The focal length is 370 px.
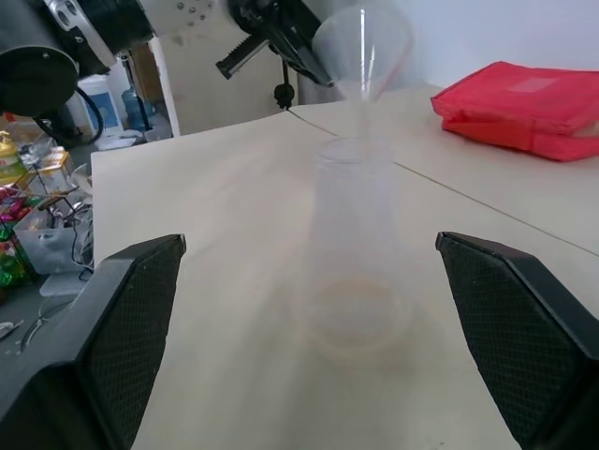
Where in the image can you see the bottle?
(356, 258)

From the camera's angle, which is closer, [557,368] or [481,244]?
[557,368]

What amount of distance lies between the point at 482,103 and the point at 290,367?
0.49 meters

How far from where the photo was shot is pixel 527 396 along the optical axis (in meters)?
0.07

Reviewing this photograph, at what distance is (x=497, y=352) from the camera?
74 millimetres

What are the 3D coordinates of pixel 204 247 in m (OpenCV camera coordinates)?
(-0.088, 0.022, 0.364)

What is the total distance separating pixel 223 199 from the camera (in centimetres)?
45.4

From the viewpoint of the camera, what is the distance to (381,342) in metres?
0.25

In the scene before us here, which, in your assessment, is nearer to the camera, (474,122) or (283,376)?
(283,376)

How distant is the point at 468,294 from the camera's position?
0.09 meters

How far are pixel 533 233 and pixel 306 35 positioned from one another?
27.2 centimetres

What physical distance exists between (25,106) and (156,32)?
121mm

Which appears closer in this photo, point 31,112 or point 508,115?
point 31,112

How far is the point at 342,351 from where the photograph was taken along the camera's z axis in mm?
243

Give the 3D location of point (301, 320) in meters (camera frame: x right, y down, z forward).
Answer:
(0.006, 0.070, 0.270)

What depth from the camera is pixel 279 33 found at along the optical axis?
0.29 m

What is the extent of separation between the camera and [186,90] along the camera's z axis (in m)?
1.03

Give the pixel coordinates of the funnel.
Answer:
(364,42)

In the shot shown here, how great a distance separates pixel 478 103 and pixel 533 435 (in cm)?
57.2
